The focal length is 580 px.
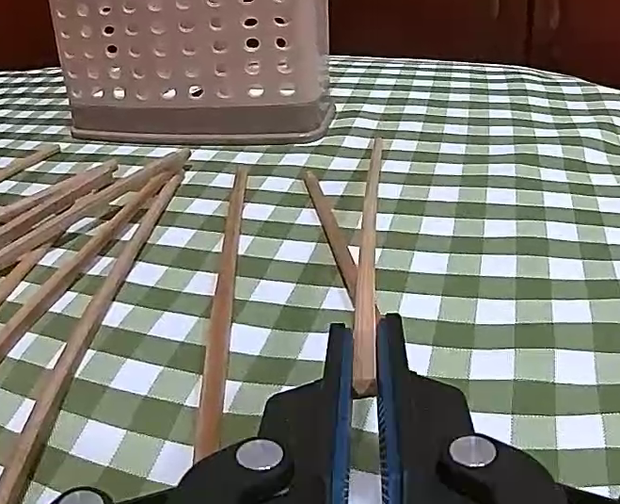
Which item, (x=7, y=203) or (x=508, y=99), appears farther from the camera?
(x=508, y=99)

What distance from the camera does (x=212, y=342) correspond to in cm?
19.9

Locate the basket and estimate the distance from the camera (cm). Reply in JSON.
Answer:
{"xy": [188, 25], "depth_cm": 31.6}

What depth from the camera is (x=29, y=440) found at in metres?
0.162

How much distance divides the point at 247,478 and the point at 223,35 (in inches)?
11.43

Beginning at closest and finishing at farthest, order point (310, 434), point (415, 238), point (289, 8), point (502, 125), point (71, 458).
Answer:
point (310, 434), point (71, 458), point (415, 238), point (289, 8), point (502, 125)

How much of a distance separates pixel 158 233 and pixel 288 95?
0.120 m

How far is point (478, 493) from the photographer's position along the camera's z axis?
0.223 feet

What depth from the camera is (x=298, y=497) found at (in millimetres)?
73

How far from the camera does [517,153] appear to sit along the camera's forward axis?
1.031 feet

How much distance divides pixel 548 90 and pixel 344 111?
15.8cm

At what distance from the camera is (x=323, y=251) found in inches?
9.89

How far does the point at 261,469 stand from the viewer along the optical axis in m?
0.074

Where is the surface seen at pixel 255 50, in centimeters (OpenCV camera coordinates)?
(-3.3, -11.5, 31.8)

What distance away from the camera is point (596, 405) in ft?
0.539

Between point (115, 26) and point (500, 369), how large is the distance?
0.292 m

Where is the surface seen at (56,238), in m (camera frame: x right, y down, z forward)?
(-0.127, -0.005, 0.270)

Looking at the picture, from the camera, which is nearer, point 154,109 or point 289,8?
point 289,8
